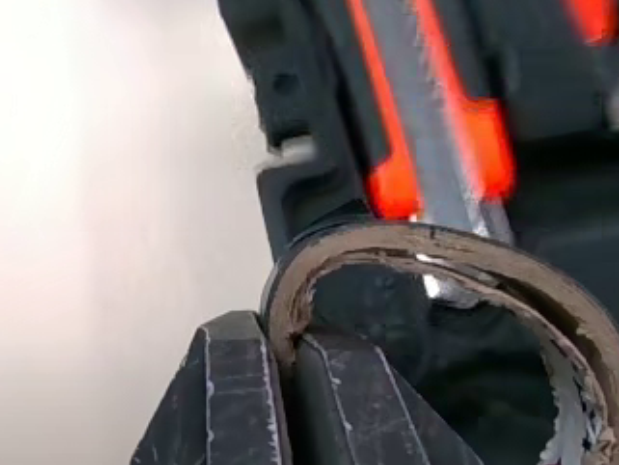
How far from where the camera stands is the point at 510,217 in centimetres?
16.2

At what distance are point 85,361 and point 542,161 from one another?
108 millimetres

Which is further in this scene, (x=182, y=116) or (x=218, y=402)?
(x=182, y=116)

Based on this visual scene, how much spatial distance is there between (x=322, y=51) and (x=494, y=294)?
3.33 inches

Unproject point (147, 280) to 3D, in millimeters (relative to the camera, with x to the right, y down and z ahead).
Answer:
(-37, 11, 170)

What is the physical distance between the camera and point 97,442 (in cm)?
15.6

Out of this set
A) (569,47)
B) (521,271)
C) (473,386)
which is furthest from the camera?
(569,47)

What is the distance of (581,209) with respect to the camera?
6.39 inches

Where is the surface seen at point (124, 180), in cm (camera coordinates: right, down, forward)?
(-4.4, -1.2, 18.0)

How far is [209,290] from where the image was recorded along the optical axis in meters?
0.169

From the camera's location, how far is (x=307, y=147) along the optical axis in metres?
0.171

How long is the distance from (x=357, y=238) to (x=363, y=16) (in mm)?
91

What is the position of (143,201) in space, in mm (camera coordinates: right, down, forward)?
(-39, -7, 177)

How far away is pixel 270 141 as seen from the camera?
0.536 feet

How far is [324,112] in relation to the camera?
0.532ft

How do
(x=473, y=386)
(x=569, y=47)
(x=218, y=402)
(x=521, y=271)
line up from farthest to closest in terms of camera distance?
(x=569, y=47), (x=473, y=386), (x=521, y=271), (x=218, y=402)

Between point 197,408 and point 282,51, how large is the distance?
112 mm

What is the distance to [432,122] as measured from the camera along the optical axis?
0.164m

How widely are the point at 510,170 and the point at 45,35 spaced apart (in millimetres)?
119

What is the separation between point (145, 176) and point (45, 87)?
0.037 metres

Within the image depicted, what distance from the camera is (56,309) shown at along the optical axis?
0.167 metres

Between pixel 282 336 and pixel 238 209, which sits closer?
pixel 282 336

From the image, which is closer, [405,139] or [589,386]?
[589,386]
